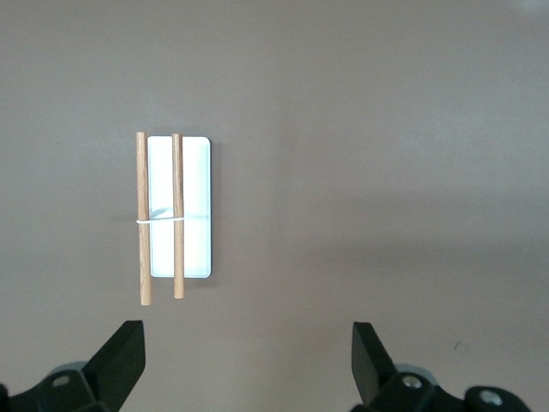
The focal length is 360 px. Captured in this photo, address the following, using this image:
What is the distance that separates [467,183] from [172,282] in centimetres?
54.0

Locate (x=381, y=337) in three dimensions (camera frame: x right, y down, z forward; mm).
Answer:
(194, 238, 646)

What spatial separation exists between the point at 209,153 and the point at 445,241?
435 mm

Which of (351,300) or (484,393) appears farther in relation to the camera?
(351,300)

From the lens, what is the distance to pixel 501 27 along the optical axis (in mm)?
591

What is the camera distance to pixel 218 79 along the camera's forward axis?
0.593 metres

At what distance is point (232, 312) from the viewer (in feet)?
2.087

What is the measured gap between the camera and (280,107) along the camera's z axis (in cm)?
60.0

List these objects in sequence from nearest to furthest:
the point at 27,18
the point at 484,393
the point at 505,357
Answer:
the point at 484,393 → the point at 27,18 → the point at 505,357

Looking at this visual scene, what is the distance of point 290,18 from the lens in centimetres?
58.5

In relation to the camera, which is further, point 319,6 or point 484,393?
point 319,6

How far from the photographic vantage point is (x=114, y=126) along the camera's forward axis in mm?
599

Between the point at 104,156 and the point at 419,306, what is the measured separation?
2.002ft

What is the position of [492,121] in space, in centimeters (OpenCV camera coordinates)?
(36.9, -14.2, 60.7)

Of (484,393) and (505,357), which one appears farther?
(505,357)

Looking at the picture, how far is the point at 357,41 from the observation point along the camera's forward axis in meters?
0.590

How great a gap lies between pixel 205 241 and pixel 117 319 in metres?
0.220

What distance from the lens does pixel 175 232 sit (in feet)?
1.718

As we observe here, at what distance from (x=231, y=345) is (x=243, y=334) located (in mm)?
29

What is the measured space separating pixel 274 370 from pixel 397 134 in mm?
471

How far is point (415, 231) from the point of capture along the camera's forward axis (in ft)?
2.052

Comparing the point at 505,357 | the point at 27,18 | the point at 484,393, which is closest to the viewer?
the point at 484,393

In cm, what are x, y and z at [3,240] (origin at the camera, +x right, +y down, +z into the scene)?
(-47.4, 6.0, 61.6)
